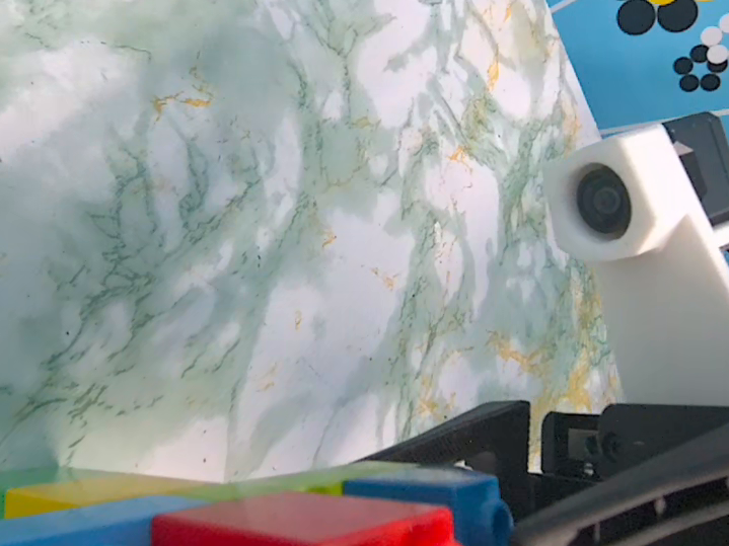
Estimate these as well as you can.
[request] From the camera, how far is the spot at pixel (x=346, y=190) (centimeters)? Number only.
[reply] 31
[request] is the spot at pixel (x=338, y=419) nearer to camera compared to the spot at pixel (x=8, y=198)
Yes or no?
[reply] no
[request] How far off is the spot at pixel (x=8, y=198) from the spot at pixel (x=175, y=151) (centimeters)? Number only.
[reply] 6
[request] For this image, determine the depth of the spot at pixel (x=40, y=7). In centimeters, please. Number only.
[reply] 20
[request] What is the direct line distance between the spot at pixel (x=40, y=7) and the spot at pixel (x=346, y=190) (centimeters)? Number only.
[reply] 15
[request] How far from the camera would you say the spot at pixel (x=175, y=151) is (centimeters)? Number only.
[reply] 24
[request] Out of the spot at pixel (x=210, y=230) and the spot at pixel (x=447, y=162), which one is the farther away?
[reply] spot at pixel (x=447, y=162)
